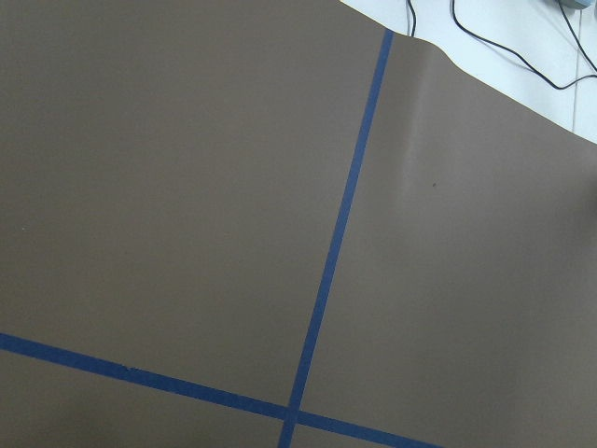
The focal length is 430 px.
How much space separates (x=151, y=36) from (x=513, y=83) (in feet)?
1.887

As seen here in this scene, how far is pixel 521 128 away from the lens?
517 millimetres

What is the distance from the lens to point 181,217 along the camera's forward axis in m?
0.350

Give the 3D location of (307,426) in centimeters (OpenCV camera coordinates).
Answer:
(0.7, 16.4, 35.4)

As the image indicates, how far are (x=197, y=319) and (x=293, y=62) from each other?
10.06 inches

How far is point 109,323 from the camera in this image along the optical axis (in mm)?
316

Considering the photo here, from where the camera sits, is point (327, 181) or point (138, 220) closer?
point (138, 220)

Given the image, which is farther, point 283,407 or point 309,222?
point 309,222

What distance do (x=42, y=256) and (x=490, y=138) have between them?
18.05 inches

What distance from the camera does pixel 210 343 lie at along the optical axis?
33.9cm

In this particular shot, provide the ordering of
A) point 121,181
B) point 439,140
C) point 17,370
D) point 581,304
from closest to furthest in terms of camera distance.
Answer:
point 17,370, point 121,181, point 439,140, point 581,304

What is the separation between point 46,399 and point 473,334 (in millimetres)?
374

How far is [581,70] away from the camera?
76.8 cm

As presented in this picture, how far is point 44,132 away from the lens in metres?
0.325

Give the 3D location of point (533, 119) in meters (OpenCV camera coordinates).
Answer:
(0.286, -0.130, 0.527)

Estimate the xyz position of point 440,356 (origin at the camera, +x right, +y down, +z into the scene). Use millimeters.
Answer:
(136, 125, 414)

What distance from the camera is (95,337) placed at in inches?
12.23

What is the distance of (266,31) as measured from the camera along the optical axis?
0.413 metres

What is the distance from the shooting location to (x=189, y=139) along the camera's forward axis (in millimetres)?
365

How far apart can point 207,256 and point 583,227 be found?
0.454 metres

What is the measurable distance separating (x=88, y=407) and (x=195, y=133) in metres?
0.224

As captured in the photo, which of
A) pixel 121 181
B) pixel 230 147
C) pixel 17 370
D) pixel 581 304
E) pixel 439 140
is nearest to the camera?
pixel 17 370

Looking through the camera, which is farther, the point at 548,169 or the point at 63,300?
the point at 548,169
